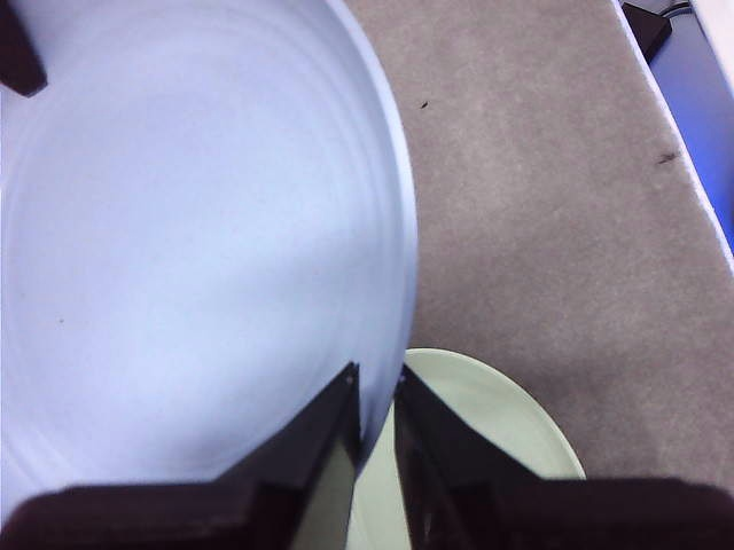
- What's the range from the camera to the blue plate at (194, 252)? In centimeters, please. Digits only.
= 16.4
- Find the depth of the green plate at (502, 409). In centimeters, please. Digits only.
= 31.4
- Depth-wise, how much farther is point (455, 105) than point (590, 304)? In centimeters, please. Digits only.
= 5.4
- What margin of depth does point (422, 288) have over point (669, 328)? In centimeters, please. Digits only.
= 8.7
